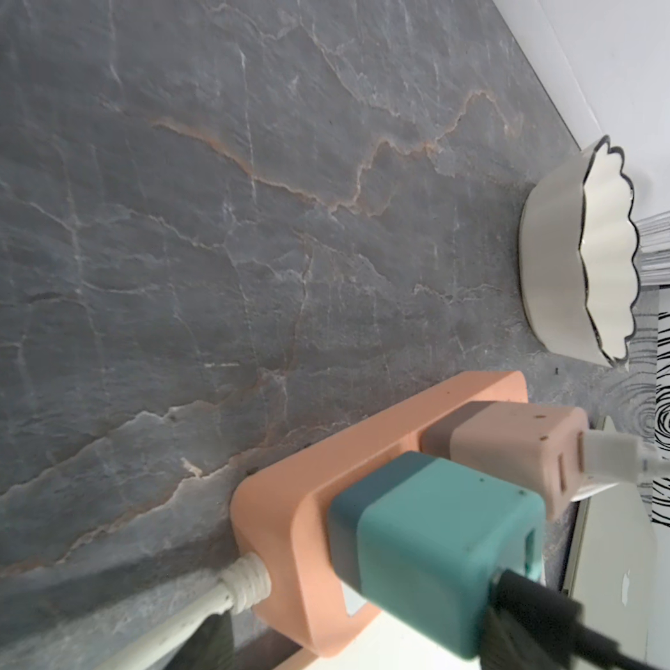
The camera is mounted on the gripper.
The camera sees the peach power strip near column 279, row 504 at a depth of 12 cm.
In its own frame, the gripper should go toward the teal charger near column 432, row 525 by 2 cm right and 1 cm up.
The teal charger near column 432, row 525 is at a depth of 10 cm.
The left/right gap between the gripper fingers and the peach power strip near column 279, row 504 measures 2 cm left.
